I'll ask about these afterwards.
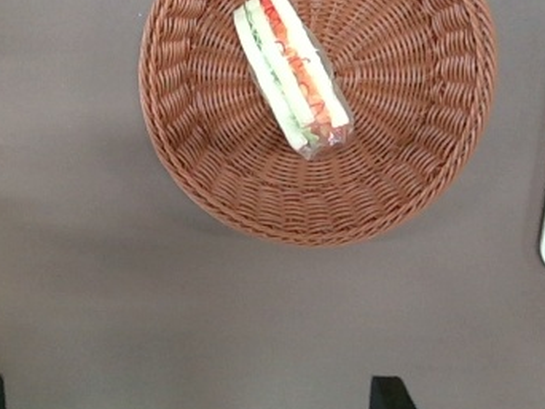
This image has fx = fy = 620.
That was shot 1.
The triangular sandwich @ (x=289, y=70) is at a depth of 0.468 metres.
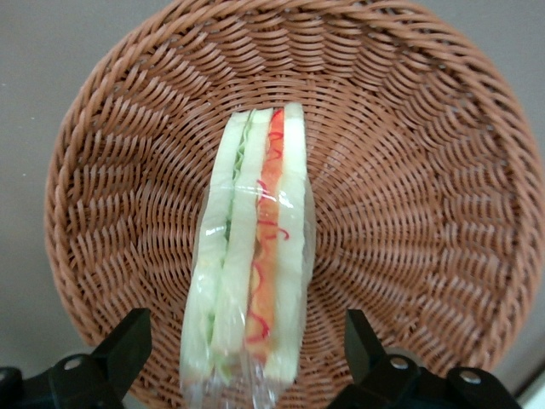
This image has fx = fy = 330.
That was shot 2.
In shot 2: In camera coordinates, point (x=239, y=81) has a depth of 0.215 metres.
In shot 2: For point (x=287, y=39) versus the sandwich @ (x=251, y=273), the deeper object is point (x=287, y=39).
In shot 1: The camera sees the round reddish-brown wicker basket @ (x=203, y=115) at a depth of 0.561 metres.
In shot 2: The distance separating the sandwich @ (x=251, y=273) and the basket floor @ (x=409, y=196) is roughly 0.134 metres.
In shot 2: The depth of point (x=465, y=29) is 0.213 metres.
